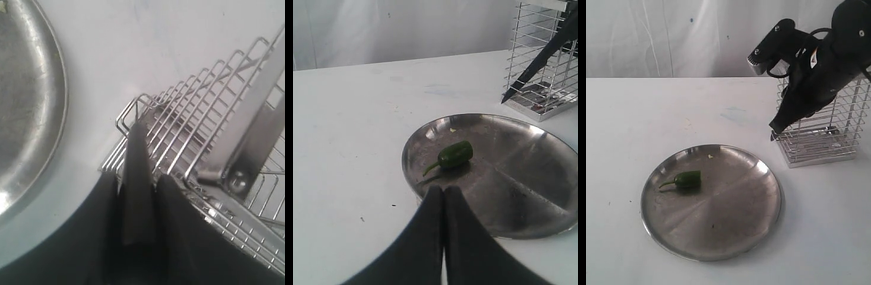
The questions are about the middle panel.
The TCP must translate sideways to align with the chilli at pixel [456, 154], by 2.0 centimetres right.
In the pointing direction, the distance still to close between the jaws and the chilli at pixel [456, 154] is 25.4 centimetres.
